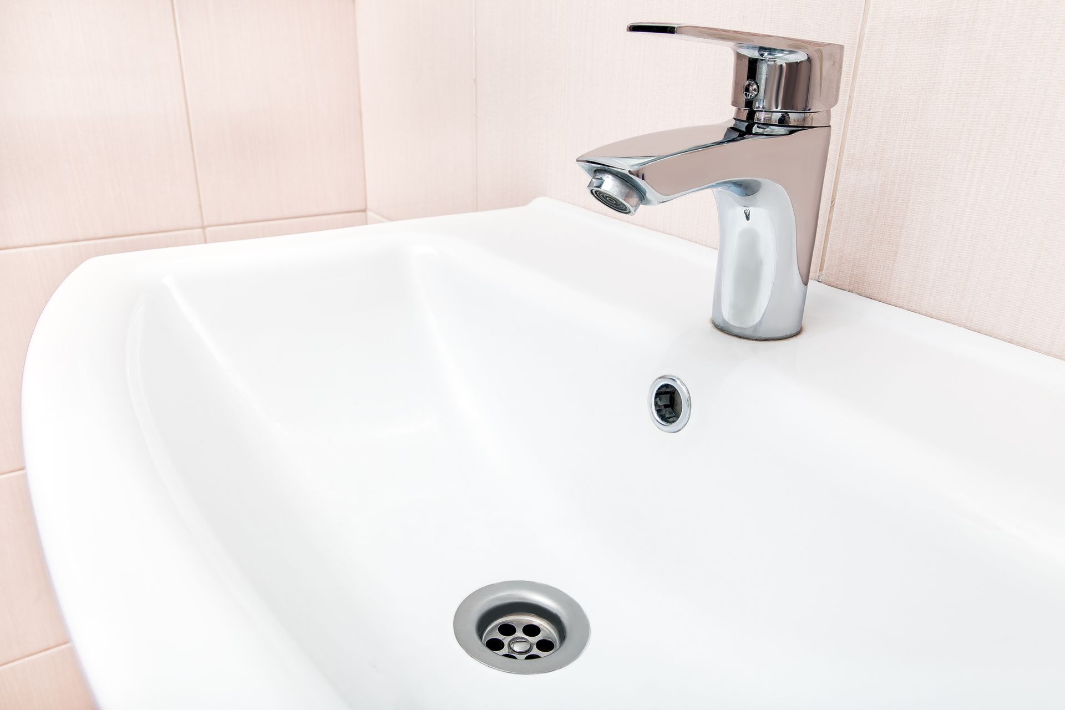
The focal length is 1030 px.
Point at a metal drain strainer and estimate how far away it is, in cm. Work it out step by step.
Pixel: (522, 627)
Edges: (455, 622), (588, 632)
Apparent size = sqrt((588 - 455)^2 + (632 - 622)^2) = 133 px
Physical size: about 6.5 cm
Depth = focal length * physical size / apparent size = 1030 * 6.5 / 133 = 50.3 cm
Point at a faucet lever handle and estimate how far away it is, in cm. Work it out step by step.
Pixel: (769, 67)
Edges: (630, 25), (837, 89)
Apparent size = sqrt((837 - 630)^2 + (89 - 25)^2) = 217 px
Physical size: about 9.4 cm
Depth = focal length * physical size / apparent size = 1030 * 9.4 / 217 = 44.6 cm
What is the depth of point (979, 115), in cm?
47.2
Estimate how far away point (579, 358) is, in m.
0.559
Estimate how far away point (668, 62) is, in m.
0.629
